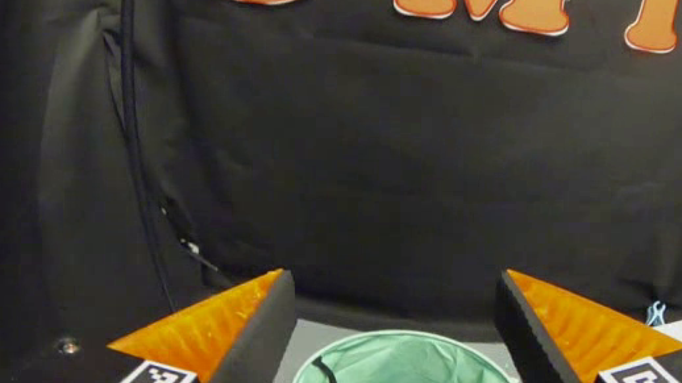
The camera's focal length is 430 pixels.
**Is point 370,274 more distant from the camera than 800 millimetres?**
yes

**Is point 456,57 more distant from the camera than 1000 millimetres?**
no

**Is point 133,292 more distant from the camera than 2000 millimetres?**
no

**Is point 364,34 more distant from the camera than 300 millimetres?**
yes

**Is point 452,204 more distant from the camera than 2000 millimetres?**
no

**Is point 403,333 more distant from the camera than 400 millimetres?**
yes

